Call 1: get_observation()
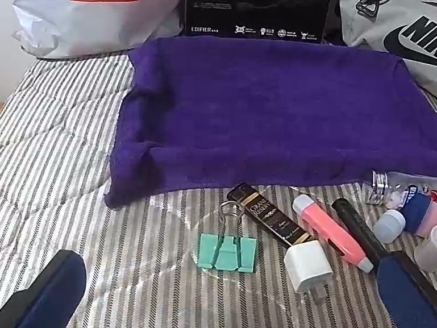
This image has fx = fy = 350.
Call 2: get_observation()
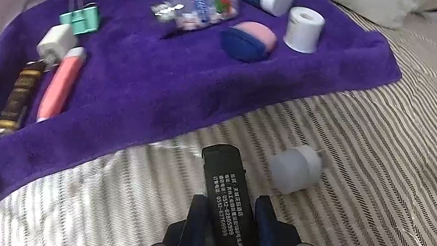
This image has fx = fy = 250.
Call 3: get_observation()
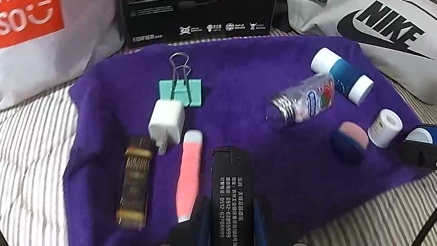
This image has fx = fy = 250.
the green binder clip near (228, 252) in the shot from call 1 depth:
254 mm
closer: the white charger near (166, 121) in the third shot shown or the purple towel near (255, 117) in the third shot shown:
the white charger
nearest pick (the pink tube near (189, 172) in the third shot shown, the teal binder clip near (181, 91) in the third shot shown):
the pink tube
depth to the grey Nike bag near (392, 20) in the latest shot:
253 mm
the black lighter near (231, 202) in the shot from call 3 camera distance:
118 mm
